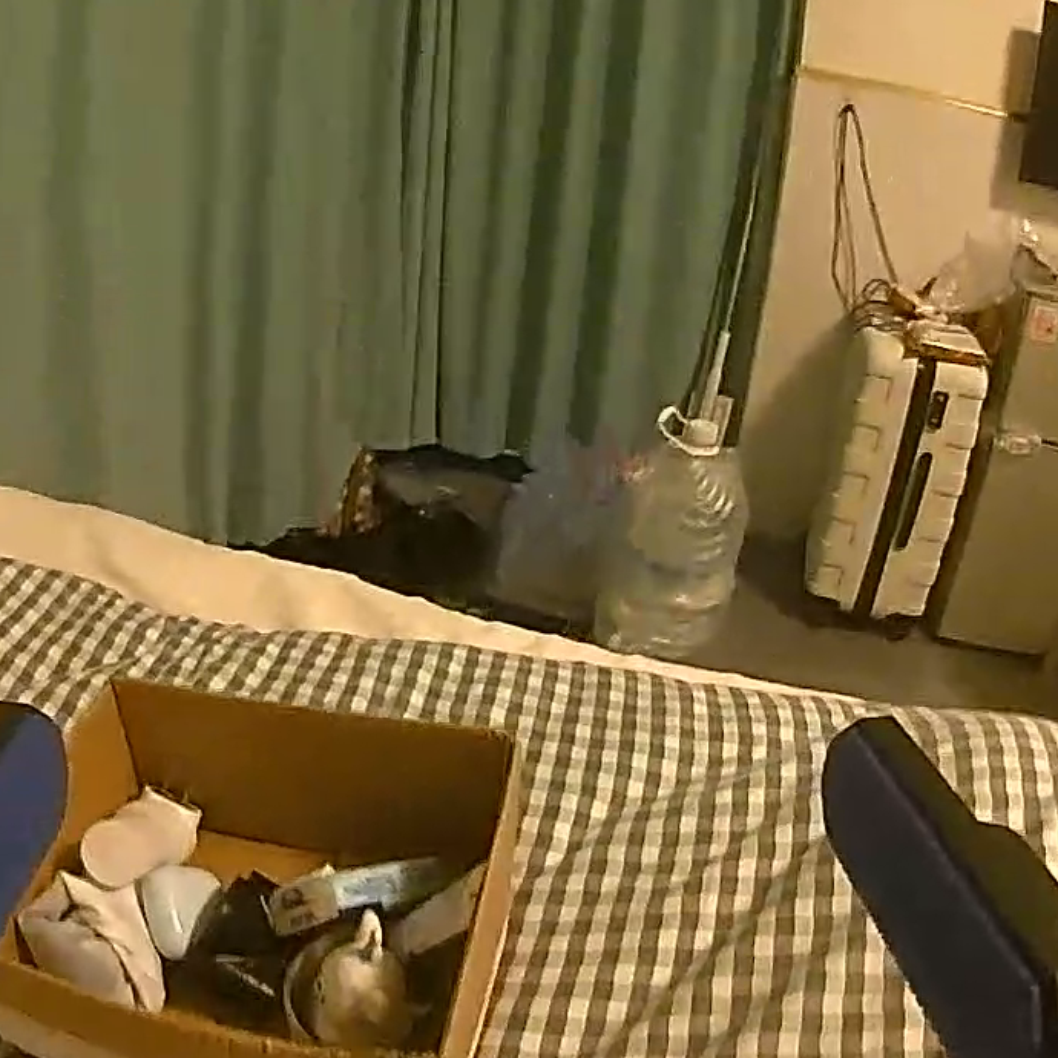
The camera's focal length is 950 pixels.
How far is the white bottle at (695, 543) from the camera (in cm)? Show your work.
True size ≈ 23.4 cm
Endpoints: (623, 523), (738, 555)
Size in the image = √((738 - 623)² + (555 - 523)²) = 119 px
Depth = focal length × true size / size in the image = 950 × 23.4 / 119 = 186.8 cm
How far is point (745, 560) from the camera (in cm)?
217.8
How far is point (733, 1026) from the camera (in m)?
0.37
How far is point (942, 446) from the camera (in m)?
1.73
